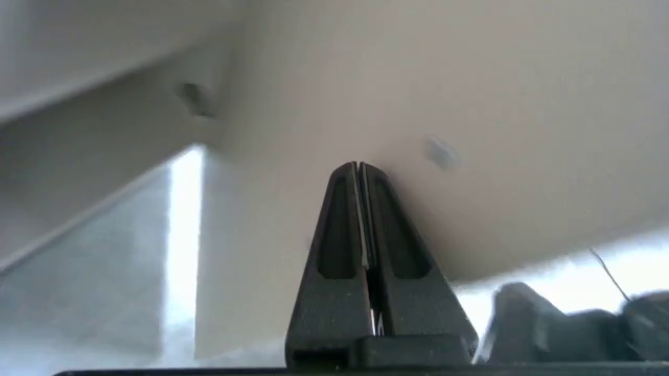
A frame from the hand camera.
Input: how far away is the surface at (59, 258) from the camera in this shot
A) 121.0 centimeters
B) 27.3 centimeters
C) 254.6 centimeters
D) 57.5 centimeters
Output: D
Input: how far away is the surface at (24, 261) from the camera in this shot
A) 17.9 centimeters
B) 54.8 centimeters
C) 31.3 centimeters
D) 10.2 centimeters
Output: B
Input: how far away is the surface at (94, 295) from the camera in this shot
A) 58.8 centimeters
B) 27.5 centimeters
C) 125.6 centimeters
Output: A
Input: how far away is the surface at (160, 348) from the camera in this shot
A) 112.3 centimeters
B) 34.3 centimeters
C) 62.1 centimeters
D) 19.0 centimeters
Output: C
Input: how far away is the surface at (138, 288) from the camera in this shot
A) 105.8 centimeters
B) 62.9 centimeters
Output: B
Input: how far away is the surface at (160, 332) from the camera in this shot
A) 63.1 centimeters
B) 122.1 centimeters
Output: A
